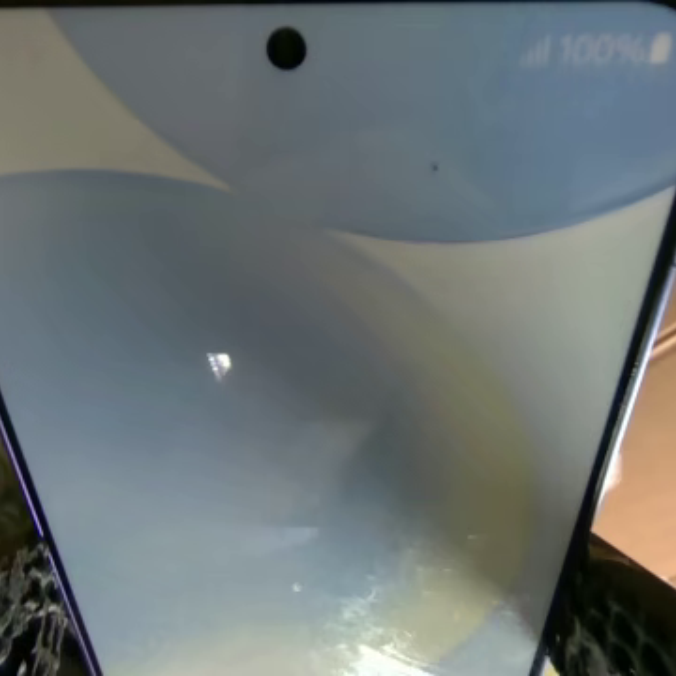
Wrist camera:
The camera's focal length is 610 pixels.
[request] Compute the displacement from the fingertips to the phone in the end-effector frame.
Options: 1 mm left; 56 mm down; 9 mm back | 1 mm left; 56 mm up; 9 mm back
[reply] 1 mm left; 56 mm up; 9 mm back
